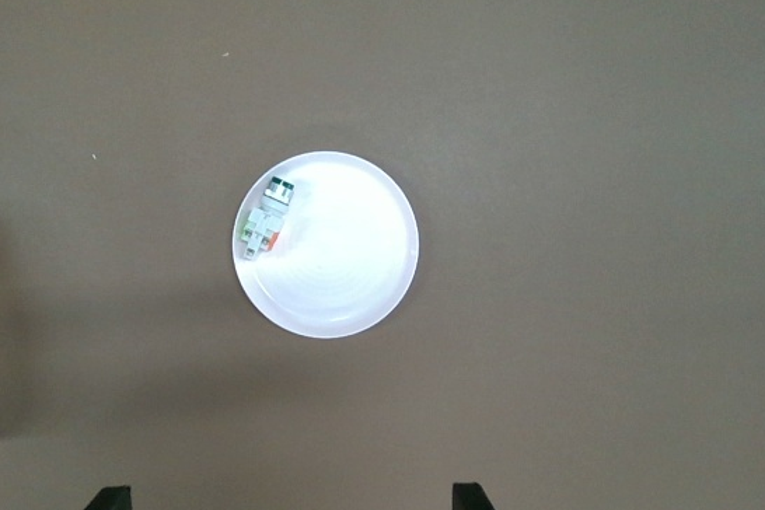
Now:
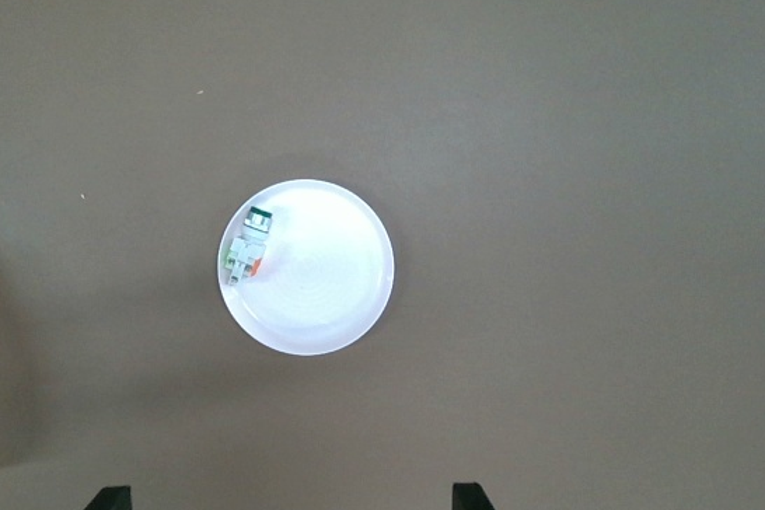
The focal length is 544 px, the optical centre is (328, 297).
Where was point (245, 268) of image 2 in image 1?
[263, 240]
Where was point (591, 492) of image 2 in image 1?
[609, 499]
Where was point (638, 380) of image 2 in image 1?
[663, 383]
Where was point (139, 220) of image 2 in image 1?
[152, 185]
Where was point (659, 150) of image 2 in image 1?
[699, 144]
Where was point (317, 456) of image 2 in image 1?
[324, 446]
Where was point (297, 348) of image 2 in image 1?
[312, 330]
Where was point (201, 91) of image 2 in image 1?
[227, 53]
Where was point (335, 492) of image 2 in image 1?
[341, 485]
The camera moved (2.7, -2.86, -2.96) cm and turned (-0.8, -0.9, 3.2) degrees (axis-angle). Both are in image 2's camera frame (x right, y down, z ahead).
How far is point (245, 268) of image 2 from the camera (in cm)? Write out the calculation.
In image 1: (263, 240)
Lens distortion: small
Without the rotation = (263, 240) rotated by (0.8, 0.9, -3.2) degrees = (268, 236)
Parallax in y = 236 − 268 = -32 px
Pixels from centre = 236 − 297 = -61 px
Depth = (focal length × move down − pixels from centre × move ahead) / parallax = (544 × (-2.86) − (-61) × (-2.96)) / (-32) = (-1555.84 − 180.56) / (-32) = -1736.4 / (-32) = 54.3 cm
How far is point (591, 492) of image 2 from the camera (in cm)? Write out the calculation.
In image 1: (609, 499)
Lens distortion: small
Without the rotation = (609, 499) rotated by (0.8, 0.9, -3.2) degrees = (629, 476)
Parallax in x = 629 − 591 = 38 px
Pixels from centre = 629 − 328 = 301 px
Depth = (focal length × move right − pixels from centre × move ahead) / parallax = (544 × 2.7 − 301 × (-2.96)) / 38 = (1468.8 − (-890.96)) / 38 = 2359.76 / 38 = 62.1 cm
